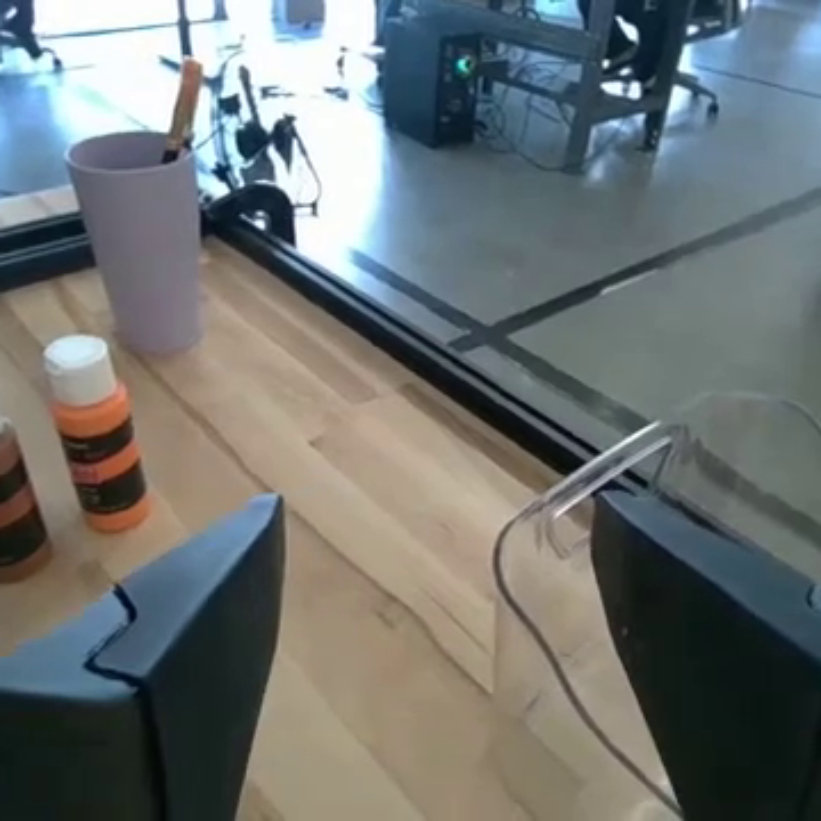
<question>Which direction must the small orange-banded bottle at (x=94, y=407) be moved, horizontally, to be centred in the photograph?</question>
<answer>right</answer>
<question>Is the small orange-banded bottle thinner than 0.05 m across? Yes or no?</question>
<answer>Yes</answer>
